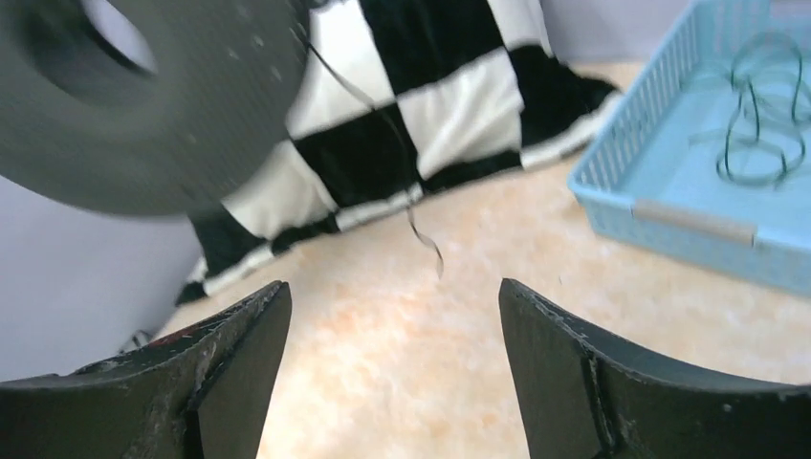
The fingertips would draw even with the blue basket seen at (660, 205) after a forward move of fourteen centimetres.
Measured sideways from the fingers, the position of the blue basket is twenty centimetres to the right.
